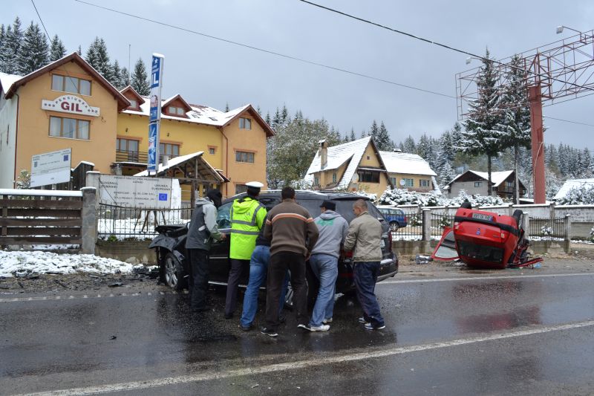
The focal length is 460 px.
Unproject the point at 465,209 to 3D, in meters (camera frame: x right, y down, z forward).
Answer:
(4.47, 0.32, 12.15)

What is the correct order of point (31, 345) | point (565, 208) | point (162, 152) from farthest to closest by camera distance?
point (162, 152) → point (565, 208) → point (31, 345)

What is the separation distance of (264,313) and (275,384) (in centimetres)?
264

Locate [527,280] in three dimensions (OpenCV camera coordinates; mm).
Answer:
(5145, 1839, 10195)

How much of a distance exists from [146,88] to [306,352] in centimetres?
7520

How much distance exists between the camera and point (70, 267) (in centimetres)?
971

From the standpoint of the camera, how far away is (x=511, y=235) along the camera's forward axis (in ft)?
38.5

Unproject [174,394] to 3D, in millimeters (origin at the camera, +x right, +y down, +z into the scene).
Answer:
(-987, 1581, 3670)

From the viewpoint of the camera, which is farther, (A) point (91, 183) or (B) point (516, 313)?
(A) point (91, 183)

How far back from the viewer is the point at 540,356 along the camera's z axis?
15.6 ft

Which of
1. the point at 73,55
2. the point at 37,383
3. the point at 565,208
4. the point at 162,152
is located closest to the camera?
the point at 37,383

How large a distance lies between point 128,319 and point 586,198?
44.7 m

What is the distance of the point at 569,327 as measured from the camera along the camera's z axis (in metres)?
5.97

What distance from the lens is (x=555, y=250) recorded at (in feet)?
59.0

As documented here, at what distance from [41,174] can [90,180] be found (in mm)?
4746

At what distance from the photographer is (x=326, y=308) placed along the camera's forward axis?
236 inches

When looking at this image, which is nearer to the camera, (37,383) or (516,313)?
(37,383)

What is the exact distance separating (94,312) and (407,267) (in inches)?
348

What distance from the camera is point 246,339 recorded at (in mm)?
5305

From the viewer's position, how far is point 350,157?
4944 cm

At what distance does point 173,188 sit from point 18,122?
19.1 m

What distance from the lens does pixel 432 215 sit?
17109mm

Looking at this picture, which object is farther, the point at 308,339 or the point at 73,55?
the point at 73,55
